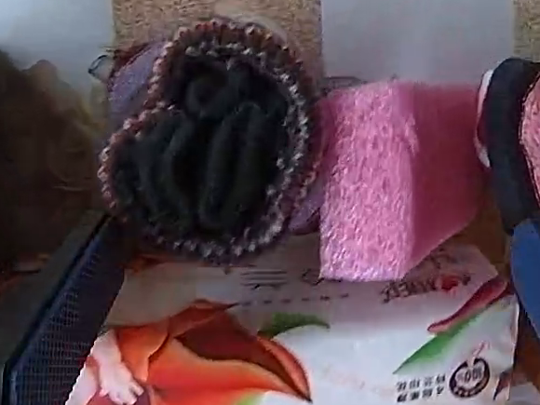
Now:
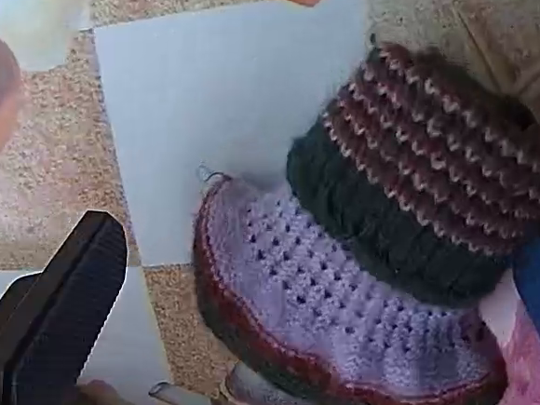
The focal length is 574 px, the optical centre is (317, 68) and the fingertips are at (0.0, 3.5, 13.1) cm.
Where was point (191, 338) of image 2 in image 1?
[138, 2]
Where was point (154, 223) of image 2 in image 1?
out of view
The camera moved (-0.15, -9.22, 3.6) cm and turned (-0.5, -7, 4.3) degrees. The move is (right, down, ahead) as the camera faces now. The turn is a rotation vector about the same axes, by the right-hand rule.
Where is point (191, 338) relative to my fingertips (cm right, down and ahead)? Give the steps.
Same point in image 1: (138, 2)
Lens distortion: too large to triangulate
Depth: about 14.3 cm
Right of the camera: about -3.5 cm
Down from the camera: about 7.4 cm
Offset = (right, down, depth) - fingertips = (-3.5, 7.4, 14.3) - (0.0, 3.5, 13.1) = (-3.5, 3.9, 1.2) cm
Between the fingers? no
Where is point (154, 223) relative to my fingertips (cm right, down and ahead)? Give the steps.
Same point in image 1: out of view, so can't triangulate
Depth: about 13.9 cm
Right of the camera: about -4.2 cm
Down from the camera: about 4.0 cm
Offset = (right, down, depth) - fingertips = (-4.2, 4.0, 13.9) - (0.0, 3.5, 13.1) = (-4.2, 0.5, 0.8) cm
Between the fingers? maybe
